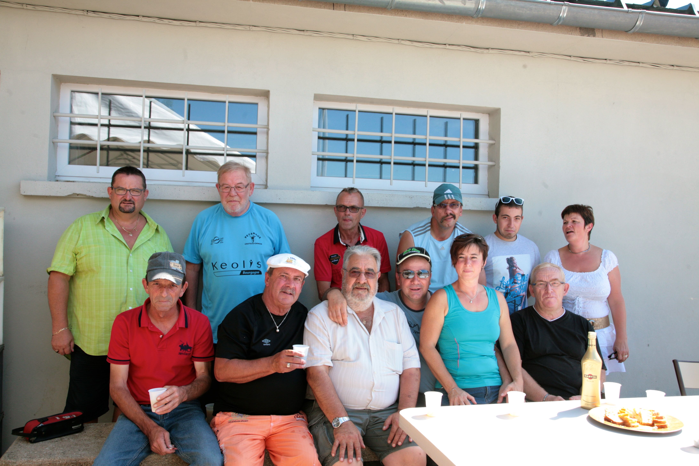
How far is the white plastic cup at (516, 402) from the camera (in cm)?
197.0
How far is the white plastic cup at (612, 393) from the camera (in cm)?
215.0
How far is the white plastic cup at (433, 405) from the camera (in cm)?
195.1
